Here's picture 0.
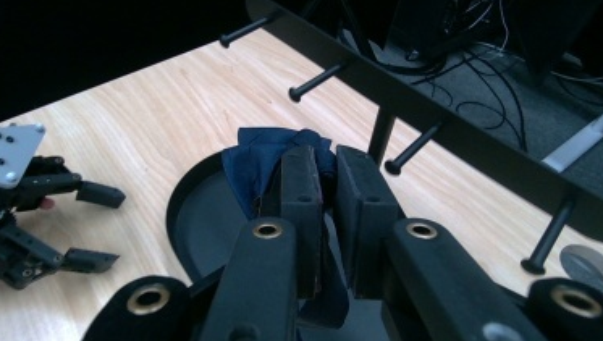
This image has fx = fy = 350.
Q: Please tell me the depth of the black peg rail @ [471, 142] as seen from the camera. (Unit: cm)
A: Looks like 17.5 cm.
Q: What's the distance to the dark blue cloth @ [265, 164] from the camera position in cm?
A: The dark blue cloth @ [265, 164] sits about 14.2 cm away.
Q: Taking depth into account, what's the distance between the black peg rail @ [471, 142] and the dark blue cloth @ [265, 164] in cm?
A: About 10.5 cm apart.
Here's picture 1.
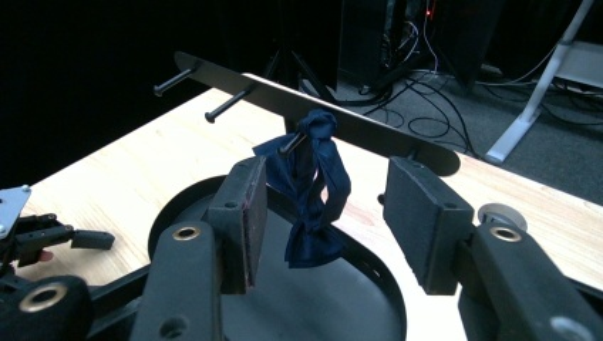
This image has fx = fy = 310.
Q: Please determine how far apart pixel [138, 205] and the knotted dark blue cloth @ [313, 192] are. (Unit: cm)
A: About 30.8 cm, straight-line.
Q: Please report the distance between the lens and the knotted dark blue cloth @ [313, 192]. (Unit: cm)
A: That's 21.2 cm.
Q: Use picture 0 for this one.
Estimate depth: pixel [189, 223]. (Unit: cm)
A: Roughly 34.3 cm from the viewpoint.
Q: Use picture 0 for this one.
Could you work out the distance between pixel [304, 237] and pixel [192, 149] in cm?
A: Roughly 35.5 cm.
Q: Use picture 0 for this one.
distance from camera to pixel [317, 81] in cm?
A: Maybe 19.7 cm.
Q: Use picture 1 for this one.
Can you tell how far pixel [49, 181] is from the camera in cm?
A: 46.5 cm or so.
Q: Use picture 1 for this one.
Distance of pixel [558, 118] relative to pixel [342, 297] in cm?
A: Roughly 167.8 cm in a straight line.
